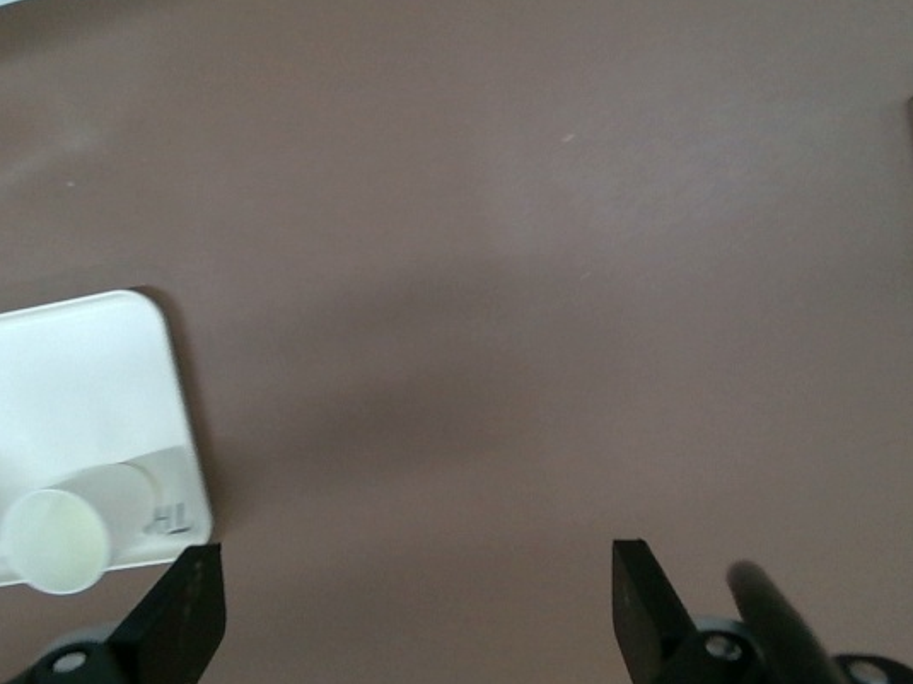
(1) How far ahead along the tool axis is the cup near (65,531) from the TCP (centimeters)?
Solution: 26.9 cm.
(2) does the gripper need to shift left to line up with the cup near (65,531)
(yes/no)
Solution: Yes.
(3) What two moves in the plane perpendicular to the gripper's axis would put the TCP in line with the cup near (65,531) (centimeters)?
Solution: Left by 25.4 cm / down by 12.1 cm.
